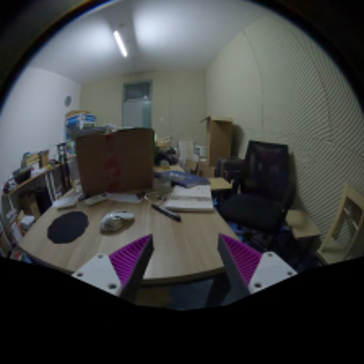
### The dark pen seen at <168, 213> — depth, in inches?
18.7in or so.

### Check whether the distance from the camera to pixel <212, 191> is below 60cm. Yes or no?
no

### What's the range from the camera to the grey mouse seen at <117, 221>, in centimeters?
Roughly 39.8cm.

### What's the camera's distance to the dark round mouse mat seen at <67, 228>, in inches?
It's about 14.0in away.

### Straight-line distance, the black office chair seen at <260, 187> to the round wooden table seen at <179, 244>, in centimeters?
117.0cm

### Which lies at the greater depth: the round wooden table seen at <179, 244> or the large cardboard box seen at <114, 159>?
That's the large cardboard box.

